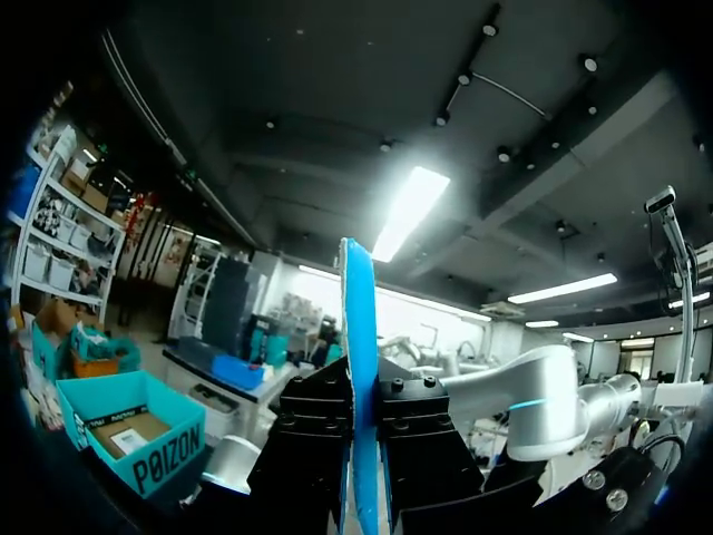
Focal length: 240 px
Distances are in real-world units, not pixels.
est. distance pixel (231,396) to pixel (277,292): 3.59 m
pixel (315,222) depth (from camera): 3.76 m
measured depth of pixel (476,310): 4.47 m
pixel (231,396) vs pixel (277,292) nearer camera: pixel (231,396)
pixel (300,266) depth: 4.68 m
